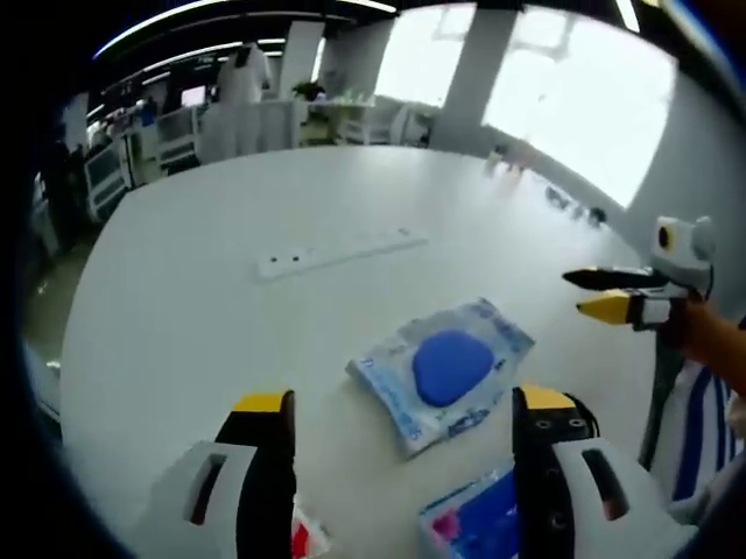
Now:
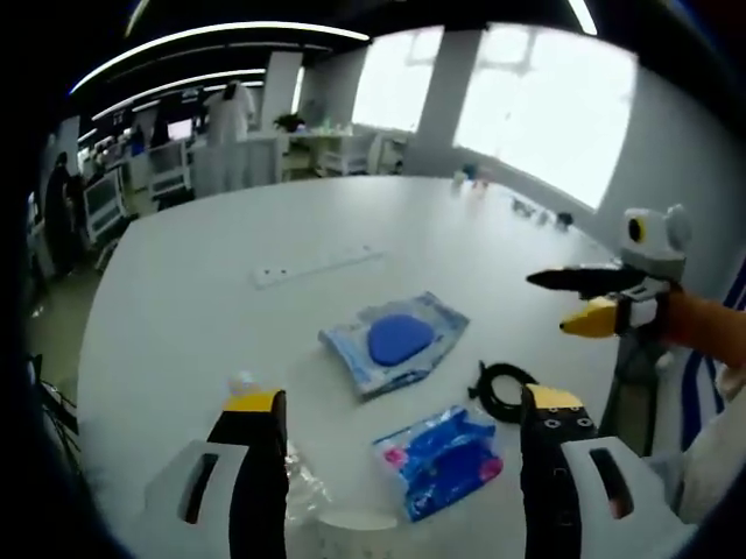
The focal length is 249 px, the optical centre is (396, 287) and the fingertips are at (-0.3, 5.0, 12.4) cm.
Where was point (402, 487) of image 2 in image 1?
out of view
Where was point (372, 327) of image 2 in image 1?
[419, 350]
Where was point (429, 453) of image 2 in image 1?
[488, 523]
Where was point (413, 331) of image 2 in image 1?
[469, 354]
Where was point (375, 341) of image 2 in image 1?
[424, 371]
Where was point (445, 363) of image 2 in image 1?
[505, 399]
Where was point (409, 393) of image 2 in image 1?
[464, 442]
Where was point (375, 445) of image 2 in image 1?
[423, 514]
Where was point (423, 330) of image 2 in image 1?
[481, 352]
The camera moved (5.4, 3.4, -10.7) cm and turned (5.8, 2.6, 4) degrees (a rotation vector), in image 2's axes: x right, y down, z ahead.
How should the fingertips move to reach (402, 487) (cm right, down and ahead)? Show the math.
Match in image 1: out of view, so can't triangulate
Depth ≈ 17.9 cm
Right of the camera ≈ 0.5 cm
Down from the camera ≈ 19.0 cm
From the fingertips = (right, down, depth) - fingertips = (0.5, 19.0, 17.9) - (-0.3, 5.0, 12.4) = (0.8, 14.0, 5.5) cm
Is that point where the fingertips would close? no
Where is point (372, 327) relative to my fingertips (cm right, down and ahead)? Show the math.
Match in image 1: (419, 350)
Lens distortion: small
With the camera's turn undone = (419, 350) rotated by (-5.8, -2.6, -4) degrees = (414, 376)
Parallax in y = 376 - 327 = 49 px
Pixels from centre = 376 - 287 = 89 px
Depth = (focal length · move down - pixels from centre · move ahead) / parallax = (249 · 3.4 - 89 · (-10.7)) / 49 = (846.6 - (-952.3)) / 49 = 1798.9 / 49 = 36.7 cm
Right of the camera = (x - centre x) · depth / focal length = (372 - 396) · 36.7 / 249 = -3.5 cm
Down from the camera = (y - centre y) · depth / focal length = (327 - 287) · 36.7 / 249 = 5.9 cm
From the fingertips = (right, down, depth) - fingertips = (-3.5, 5.9, 36.7) - (-0.3, 5.0, 12.4) = (-3.2, 0.9, 24.3) cm
Is that point where the fingertips would close? no
